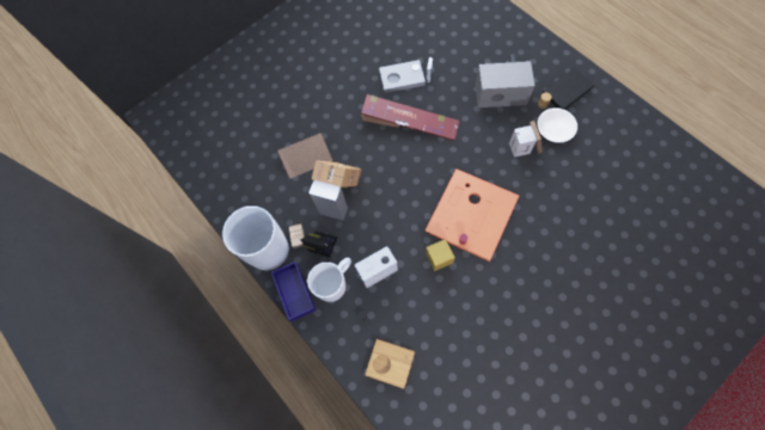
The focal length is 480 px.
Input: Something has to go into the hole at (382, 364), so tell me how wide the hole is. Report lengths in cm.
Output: Approximately 4.1 cm.
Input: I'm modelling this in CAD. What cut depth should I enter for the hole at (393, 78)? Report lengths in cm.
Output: Approximately 1.4 cm.
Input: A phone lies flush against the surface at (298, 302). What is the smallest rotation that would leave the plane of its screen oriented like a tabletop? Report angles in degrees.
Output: Approximately 0 deg.
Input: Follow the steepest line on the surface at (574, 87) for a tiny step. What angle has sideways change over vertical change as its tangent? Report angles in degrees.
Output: Approximately 90 deg.
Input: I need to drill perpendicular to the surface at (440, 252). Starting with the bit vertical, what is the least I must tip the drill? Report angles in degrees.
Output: Approximately 0 deg.
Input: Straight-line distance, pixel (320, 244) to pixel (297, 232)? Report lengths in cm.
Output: Approximately 11.7 cm.
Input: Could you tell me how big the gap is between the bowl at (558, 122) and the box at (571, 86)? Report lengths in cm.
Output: Approximately 1.3 cm.
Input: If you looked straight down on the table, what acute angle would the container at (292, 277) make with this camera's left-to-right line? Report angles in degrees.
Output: Approximately 66 deg.
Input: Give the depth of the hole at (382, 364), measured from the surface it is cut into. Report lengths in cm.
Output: Approximately 1.5 cm.
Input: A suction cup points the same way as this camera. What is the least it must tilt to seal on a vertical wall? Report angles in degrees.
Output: Approximately 69 deg.
